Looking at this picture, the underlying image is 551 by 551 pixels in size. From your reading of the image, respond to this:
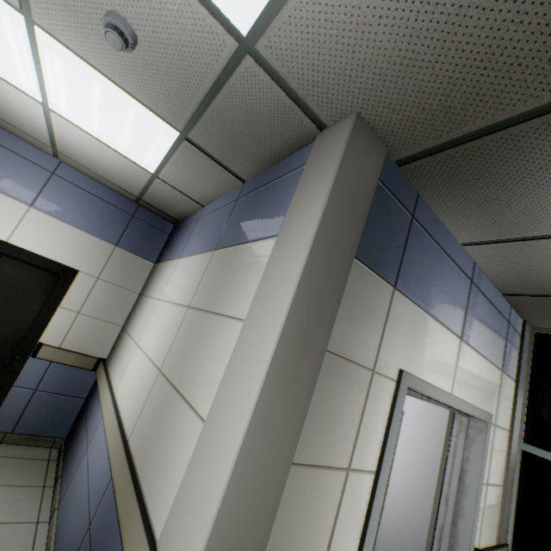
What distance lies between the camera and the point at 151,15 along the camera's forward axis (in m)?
1.34

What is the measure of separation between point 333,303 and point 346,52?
110 cm

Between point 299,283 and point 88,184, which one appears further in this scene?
point 88,184

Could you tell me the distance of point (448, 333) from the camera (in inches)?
80.6

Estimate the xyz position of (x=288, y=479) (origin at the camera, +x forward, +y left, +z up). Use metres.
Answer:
(1.18, -0.06, -0.87)

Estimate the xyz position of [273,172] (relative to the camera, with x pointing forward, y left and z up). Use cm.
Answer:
(203, 2, 76)

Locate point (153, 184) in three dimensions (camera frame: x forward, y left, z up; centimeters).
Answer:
(318, 141, 105)

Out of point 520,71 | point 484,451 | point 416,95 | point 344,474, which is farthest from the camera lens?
point 484,451

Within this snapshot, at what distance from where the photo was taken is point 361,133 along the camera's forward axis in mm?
1443

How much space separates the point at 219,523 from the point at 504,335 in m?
3.06

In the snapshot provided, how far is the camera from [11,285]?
3.33 metres

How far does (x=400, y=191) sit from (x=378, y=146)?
331 mm

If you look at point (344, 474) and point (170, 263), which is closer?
point (344, 474)

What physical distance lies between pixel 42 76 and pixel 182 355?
7.73 feet

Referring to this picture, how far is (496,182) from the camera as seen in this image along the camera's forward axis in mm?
1528

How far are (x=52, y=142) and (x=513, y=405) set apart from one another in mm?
5716

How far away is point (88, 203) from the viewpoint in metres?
3.69

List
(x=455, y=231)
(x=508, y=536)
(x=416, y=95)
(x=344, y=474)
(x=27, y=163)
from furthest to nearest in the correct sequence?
(x=27, y=163) > (x=508, y=536) > (x=455, y=231) > (x=344, y=474) > (x=416, y=95)

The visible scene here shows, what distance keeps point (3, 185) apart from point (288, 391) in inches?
163

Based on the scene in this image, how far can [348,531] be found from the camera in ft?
4.55

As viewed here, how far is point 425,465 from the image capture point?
8.30 ft

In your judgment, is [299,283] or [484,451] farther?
[484,451]

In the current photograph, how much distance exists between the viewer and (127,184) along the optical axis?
11.3ft
